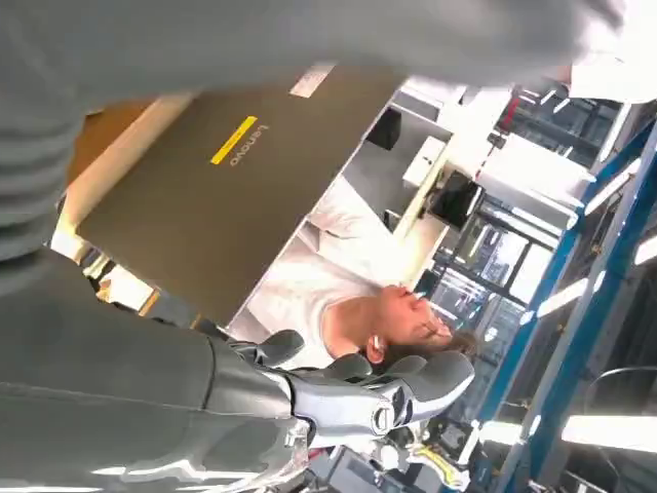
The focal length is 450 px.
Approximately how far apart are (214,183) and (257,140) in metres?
0.067

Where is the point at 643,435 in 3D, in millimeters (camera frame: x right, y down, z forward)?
(1750, 1055, 2347)

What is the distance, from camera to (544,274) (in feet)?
17.196

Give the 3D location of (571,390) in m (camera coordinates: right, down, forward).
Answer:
(2.207, 1.312, 3.889)

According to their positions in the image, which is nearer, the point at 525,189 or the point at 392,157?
the point at 392,157

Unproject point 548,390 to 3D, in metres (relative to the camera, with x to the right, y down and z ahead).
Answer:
(1.976, 1.295, 3.854)

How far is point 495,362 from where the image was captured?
5010mm

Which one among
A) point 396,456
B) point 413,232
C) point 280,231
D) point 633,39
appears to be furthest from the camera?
point 413,232

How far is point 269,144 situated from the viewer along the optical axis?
48.4 centimetres

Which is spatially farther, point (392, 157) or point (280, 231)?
point (392, 157)

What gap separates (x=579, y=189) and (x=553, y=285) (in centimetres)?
134.0

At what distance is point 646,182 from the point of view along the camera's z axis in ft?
14.862

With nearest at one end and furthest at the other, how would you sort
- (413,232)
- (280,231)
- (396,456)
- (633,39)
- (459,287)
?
1. (280,231)
2. (633,39)
3. (396,456)
4. (413,232)
5. (459,287)

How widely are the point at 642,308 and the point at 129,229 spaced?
433.3 centimetres

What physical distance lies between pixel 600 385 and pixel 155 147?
4084 millimetres

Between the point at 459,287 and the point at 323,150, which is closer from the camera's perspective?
the point at 323,150

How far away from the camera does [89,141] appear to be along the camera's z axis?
319 millimetres

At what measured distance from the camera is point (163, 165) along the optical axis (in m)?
0.518

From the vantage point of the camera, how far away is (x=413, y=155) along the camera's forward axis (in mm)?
3258

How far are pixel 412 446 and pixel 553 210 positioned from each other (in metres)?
4.509

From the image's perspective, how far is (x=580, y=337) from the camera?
4001mm

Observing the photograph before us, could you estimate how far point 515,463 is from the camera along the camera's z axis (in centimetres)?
367.4

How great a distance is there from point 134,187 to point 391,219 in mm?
2518
